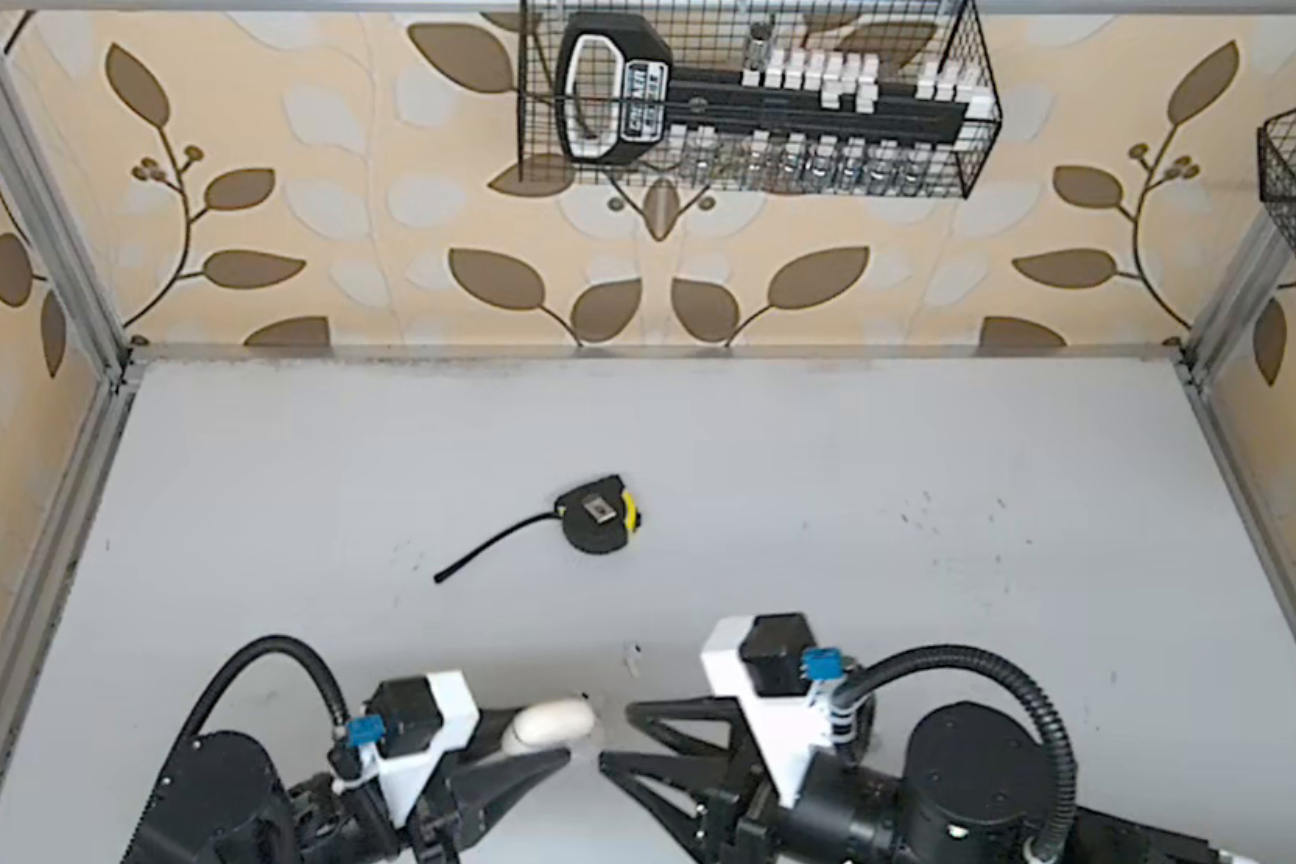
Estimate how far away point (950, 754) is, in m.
0.489
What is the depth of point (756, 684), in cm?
54.0
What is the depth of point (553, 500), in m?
1.081
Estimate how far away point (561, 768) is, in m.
0.670
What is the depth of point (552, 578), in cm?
105.0
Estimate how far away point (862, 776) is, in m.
0.572
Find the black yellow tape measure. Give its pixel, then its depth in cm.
(598, 517), 105.1 cm
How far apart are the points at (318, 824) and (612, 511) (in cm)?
50.5
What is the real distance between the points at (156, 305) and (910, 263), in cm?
79.4
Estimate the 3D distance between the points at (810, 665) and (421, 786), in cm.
21.2
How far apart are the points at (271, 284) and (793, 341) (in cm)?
55.9
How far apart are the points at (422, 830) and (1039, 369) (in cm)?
89.0
